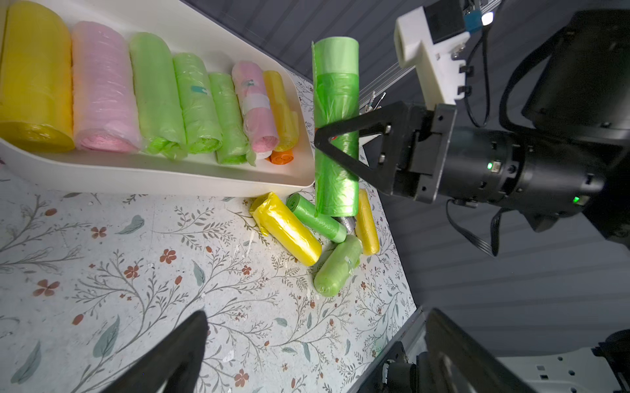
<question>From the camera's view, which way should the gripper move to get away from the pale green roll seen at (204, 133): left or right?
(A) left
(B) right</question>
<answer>(B)</answer>
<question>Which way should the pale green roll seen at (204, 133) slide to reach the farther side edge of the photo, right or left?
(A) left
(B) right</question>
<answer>(B)</answer>
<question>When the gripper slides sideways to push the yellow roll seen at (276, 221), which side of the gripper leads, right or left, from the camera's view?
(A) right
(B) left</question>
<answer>(B)</answer>
